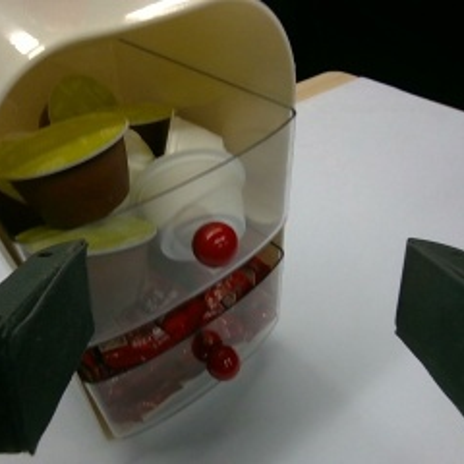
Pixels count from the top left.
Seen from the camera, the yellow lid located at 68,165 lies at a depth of 0.14 m.
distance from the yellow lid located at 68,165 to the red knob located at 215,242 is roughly 0.06 m
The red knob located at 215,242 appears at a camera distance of 0.15 m.
